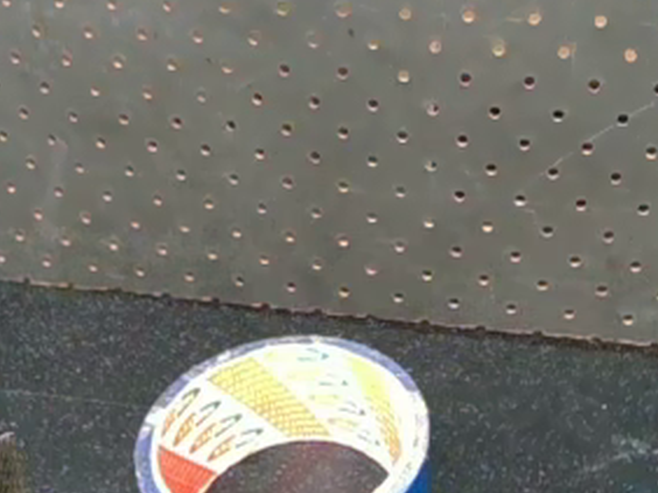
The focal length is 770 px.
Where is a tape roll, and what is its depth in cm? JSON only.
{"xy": [304, 396], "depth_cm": 28.5}
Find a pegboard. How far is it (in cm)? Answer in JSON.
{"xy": [640, 66], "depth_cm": 29.6}
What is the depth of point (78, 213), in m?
0.372
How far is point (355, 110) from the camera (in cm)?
32.5
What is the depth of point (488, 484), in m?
0.280
